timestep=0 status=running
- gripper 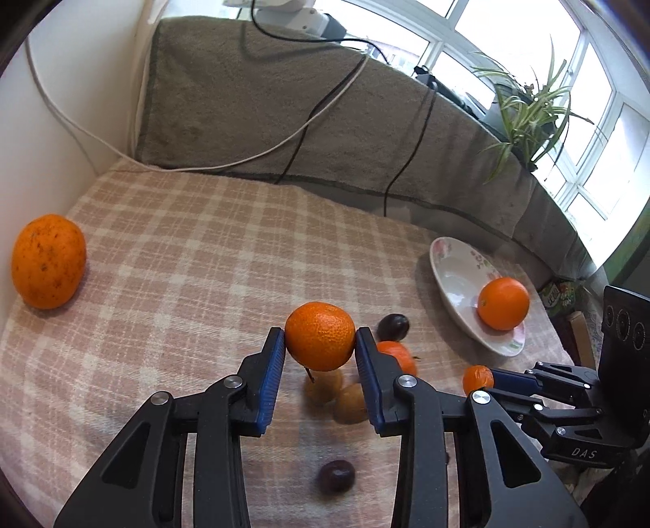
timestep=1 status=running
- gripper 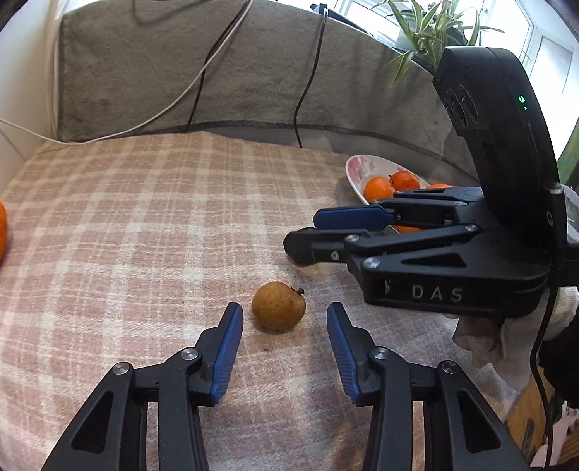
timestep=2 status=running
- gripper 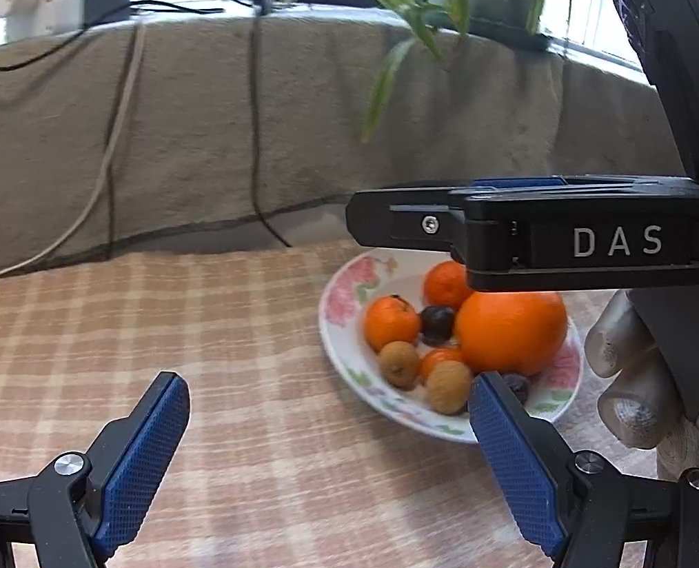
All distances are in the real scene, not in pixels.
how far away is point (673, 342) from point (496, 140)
313 millimetres
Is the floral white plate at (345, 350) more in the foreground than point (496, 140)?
yes
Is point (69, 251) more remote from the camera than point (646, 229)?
yes
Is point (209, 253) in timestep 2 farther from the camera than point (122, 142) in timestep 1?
yes
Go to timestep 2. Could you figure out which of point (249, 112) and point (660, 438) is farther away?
point (249, 112)
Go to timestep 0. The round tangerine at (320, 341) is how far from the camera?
108 millimetres
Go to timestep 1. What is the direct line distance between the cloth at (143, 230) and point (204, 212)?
52 millimetres
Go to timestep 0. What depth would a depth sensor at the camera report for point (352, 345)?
115 millimetres
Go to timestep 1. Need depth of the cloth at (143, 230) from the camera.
149 millimetres
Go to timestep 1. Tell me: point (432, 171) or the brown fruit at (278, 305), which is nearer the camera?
the brown fruit at (278, 305)
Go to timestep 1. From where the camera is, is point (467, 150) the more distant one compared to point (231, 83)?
yes
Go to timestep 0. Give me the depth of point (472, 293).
292 millimetres
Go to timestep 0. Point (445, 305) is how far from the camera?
252 millimetres
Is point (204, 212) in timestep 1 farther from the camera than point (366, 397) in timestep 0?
yes
